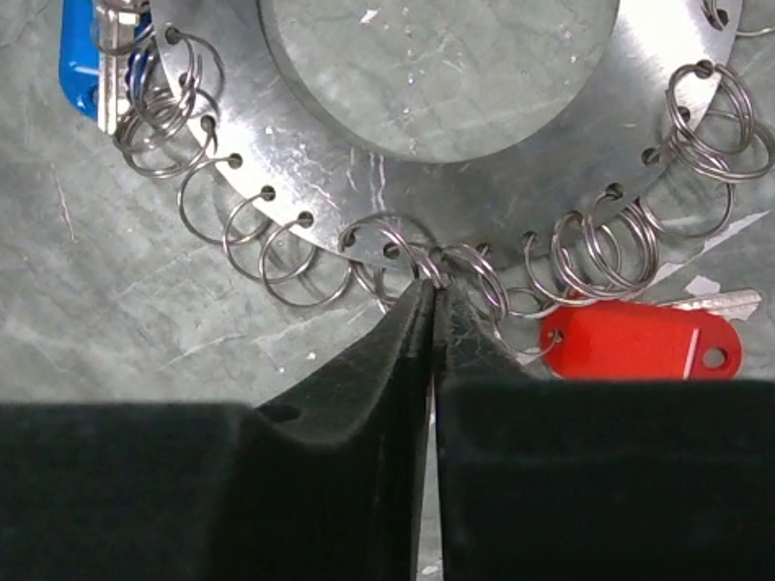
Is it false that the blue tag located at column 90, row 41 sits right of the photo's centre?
Yes.
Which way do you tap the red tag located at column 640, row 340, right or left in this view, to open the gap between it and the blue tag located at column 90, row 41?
Right.
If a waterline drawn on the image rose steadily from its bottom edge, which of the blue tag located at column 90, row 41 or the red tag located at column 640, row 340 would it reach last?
The blue tag.
